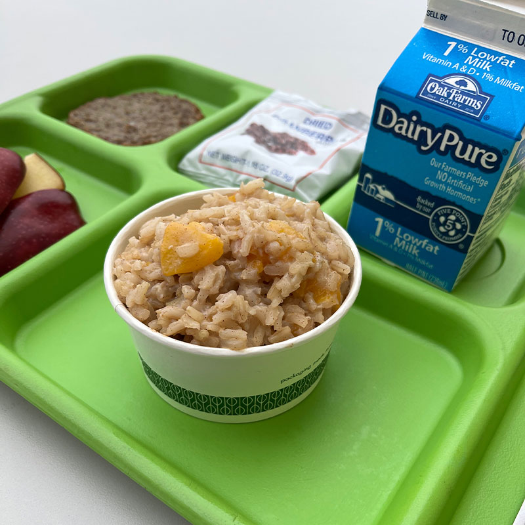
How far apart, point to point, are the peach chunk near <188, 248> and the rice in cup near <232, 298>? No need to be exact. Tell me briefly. About 3 centimetres.
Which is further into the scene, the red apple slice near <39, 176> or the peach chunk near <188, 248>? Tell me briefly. It's the red apple slice.
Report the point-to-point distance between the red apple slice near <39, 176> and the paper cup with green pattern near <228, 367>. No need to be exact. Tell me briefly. I'd say 22 centimetres.
